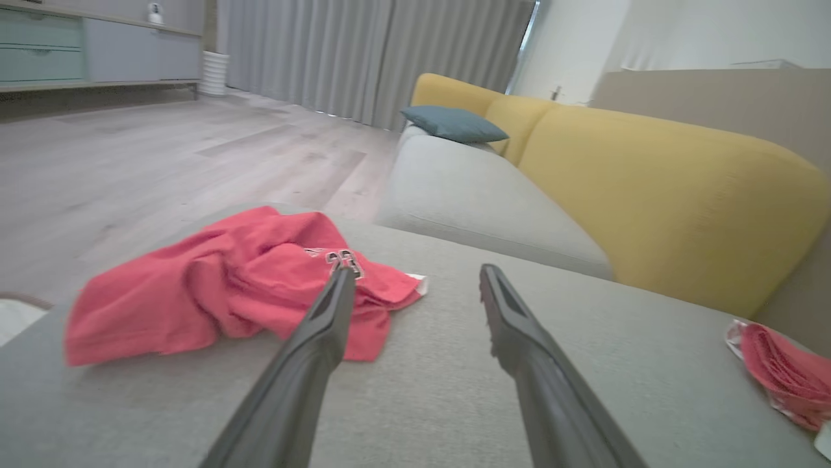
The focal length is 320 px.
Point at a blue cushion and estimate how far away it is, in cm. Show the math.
Pixel: (454, 124)
Edge pixels: (402, 110), (507, 138)
Size in the image = √((507 - 402)² + (138 - 110)²) = 109 px
Physical size ≈ 63.4 cm
Depth = focal length · physical size / size in the image = 320 · 63.4 / 109 = 186.1 cm
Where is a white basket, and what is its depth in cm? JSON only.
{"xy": [215, 60], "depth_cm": 268.5}
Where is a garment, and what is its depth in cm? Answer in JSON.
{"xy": [232, 283], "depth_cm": 23.0}
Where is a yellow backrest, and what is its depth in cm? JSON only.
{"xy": [696, 200], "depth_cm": 62.5}
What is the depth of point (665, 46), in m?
1.56
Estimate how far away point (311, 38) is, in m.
3.26
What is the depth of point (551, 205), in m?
1.01
